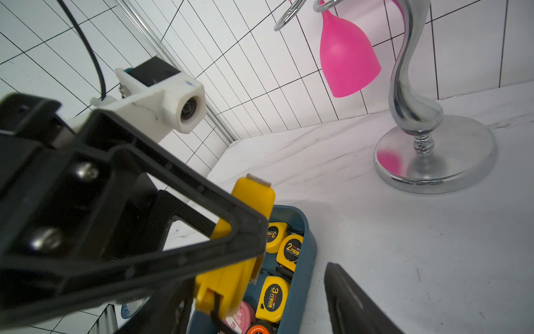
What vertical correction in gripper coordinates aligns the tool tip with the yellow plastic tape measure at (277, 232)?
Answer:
down by 0.178 m
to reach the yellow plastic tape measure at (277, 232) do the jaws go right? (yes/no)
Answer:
yes
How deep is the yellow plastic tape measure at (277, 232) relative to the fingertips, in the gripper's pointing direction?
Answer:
about 0.208 m
